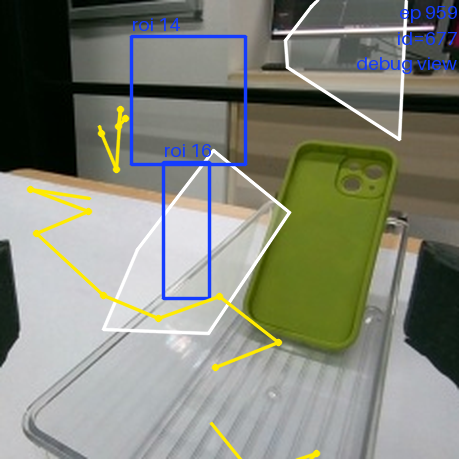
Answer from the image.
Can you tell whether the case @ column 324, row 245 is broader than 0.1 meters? nope
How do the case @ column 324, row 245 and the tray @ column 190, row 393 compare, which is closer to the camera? the tray
